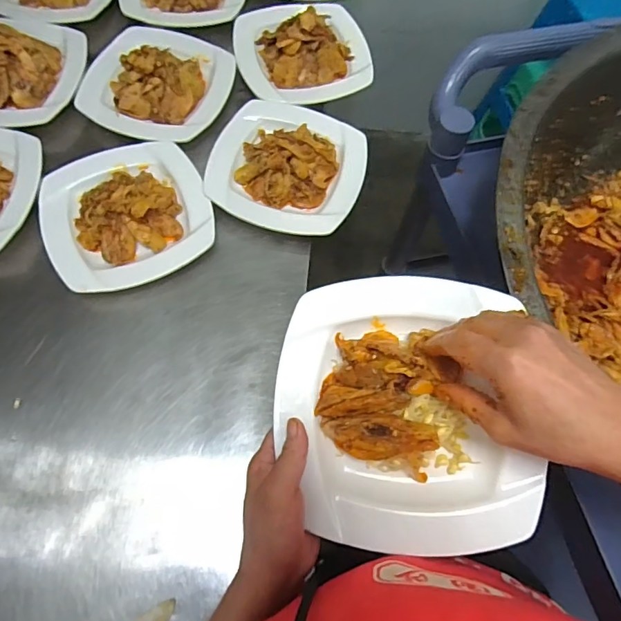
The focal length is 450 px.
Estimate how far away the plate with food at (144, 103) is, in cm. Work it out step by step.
Opposite edges: (92, 62), (220, 113)
Actual size ≈ 19.9 cm
Apparent size = √((220 - 92)² + (113 - 62)²) = 138 px
Depth = focal length × actual size / apparent size = 450 × 19.9 / 138 = 64.9 cm
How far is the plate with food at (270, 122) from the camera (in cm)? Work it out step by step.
Opposite edges: (214, 143), (360, 192)
Actual size ≈ 21.0 cm
Apparent size = √((360 - 214)² + (192 - 143)²) = 154 px
Depth = focal length × actual size / apparent size = 450 × 21.0 / 154 = 61.4 cm
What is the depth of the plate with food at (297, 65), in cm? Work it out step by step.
Opposite edges: (234, 54), (371, 54)
Actual size ≈ 20.9 cm
Apparent size = 371 - 234 = 137 px
Depth = focal length × actual size / apparent size = 450 × 20.9 / 137 = 68.6 cm
